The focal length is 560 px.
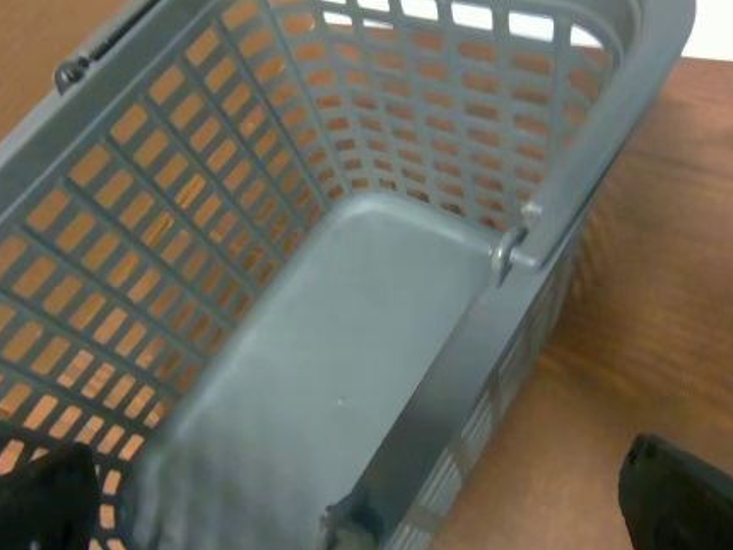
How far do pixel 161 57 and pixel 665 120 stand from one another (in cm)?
44.1

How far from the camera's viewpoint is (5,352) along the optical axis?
12.85 inches

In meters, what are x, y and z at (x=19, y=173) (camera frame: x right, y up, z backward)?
(-0.193, 0.057, -0.302)

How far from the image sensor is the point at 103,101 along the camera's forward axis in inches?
12.73

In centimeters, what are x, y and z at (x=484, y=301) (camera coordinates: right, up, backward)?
(3.6, -0.8, -17.3)

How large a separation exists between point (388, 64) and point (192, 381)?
29.2cm

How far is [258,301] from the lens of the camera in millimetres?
481

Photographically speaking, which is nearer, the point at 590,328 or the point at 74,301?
the point at 74,301

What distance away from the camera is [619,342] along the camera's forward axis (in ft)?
1.41

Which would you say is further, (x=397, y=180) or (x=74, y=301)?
(x=397, y=180)

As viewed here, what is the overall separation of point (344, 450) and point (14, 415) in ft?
0.71

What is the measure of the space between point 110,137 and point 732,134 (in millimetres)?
504

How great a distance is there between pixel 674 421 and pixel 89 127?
0.43 metres

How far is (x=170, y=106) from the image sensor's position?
0.36 m

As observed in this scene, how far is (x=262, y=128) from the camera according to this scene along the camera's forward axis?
1.377ft

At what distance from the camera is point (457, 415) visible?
16.0 cm

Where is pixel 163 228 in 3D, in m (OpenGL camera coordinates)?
(-0.143, 0.033, -0.388)

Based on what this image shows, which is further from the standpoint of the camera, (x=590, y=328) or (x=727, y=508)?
(x=590, y=328)

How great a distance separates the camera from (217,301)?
1.470 ft

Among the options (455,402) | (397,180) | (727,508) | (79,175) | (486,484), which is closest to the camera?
(727,508)

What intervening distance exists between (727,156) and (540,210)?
406 mm

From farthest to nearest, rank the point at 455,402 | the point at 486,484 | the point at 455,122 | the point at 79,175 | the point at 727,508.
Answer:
the point at 486,484
the point at 455,122
the point at 79,175
the point at 455,402
the point at 727,508

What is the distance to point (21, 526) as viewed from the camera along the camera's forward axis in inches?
2.92
